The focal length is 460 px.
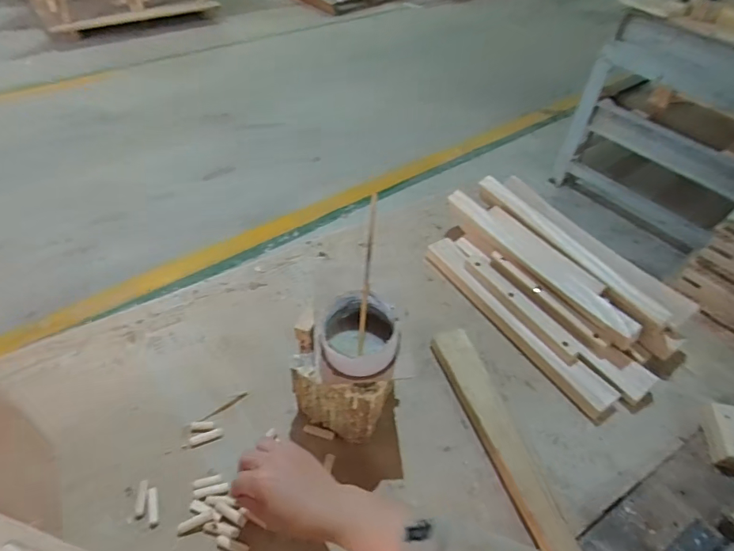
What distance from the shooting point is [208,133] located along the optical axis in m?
2.475

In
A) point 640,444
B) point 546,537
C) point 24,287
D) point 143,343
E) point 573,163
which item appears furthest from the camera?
point 573,163

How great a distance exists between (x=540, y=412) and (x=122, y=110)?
2643mm

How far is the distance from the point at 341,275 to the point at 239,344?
23.2 centimetres

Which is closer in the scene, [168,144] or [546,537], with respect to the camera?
[546,537]

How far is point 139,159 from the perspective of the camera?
95.50 inches

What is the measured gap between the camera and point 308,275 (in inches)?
30.65

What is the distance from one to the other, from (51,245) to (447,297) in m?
1.858

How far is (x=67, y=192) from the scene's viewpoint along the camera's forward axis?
218.8 cm

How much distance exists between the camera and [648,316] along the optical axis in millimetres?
644

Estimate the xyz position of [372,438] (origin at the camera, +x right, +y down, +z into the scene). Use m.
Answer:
(0.007, 0.215, 0.603)

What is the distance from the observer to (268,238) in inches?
81.78

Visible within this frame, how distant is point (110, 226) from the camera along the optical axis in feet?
7.231

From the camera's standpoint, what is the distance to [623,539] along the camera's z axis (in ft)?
1.771

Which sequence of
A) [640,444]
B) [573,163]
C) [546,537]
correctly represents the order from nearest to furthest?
[546,537], [640,444], [573,163]

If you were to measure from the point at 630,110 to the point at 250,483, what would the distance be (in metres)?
2.533

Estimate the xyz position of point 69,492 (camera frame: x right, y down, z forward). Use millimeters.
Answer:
(-350, 256, 537)

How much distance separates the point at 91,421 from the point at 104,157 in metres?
2.223

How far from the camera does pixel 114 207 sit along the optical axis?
7.325 ft

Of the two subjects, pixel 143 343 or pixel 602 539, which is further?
pixel 143 343

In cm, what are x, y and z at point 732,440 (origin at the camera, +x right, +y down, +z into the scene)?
(49.5, 22.3, 61.7)

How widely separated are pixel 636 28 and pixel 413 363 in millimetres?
2297
